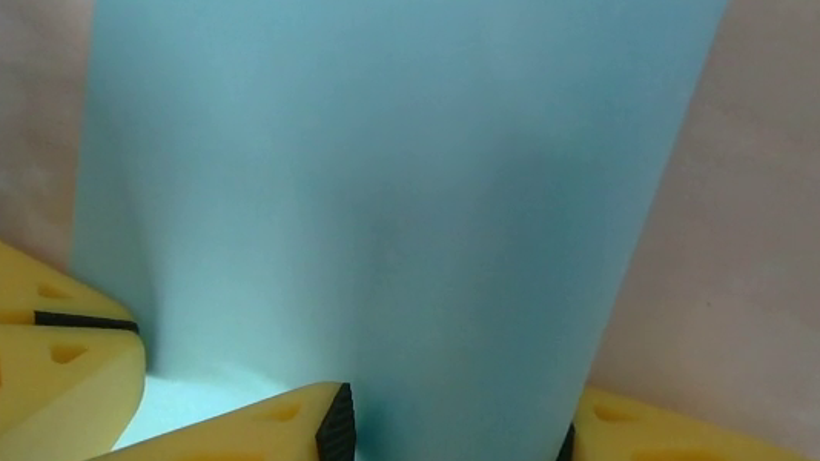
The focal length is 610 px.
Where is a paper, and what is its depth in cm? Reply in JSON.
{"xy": [398, 162], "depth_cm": 8.8}
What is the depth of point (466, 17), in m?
0.08
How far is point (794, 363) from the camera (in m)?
0.08
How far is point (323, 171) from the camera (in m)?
0.09
